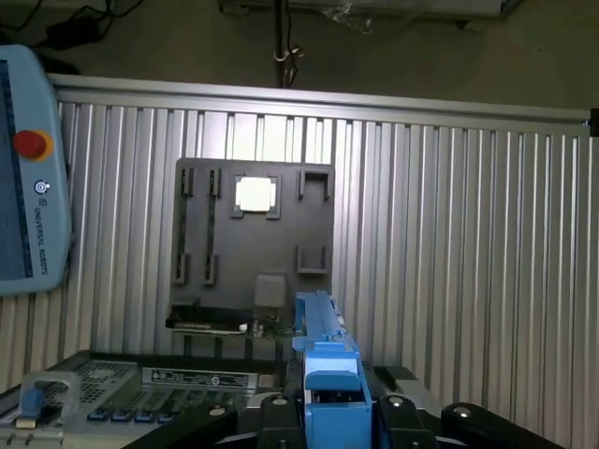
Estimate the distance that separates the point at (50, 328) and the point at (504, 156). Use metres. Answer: Measured point to point, the point at (50, 328) and the point at (504, 156) are 0.640 m apart.
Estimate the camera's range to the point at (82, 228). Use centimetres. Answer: The z-distance from the camera to the point at (82, 228) is 46.9 cm.
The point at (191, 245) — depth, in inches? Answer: The depth of the point at (191, 245) is 18.3 in.
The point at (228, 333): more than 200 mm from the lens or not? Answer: yes
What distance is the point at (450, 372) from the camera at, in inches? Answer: Measured from the camera, the point at (450, 372) is 19.2 in away.
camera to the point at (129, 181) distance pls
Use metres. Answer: Looking through the camera, the point at (129, 181) is about 0.474 m away.
